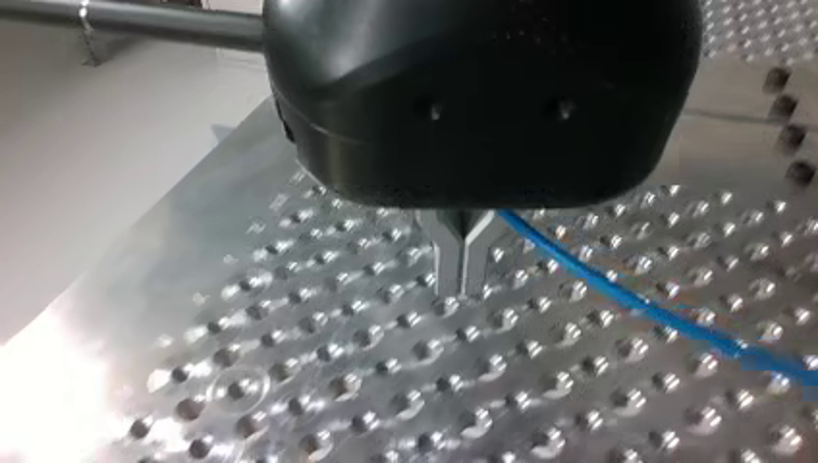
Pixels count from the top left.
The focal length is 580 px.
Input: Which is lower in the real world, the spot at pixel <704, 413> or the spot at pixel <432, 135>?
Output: spot at pixel <704, 413>
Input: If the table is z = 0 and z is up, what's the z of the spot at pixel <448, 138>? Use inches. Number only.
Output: 4.2
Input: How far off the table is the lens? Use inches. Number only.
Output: 5.9
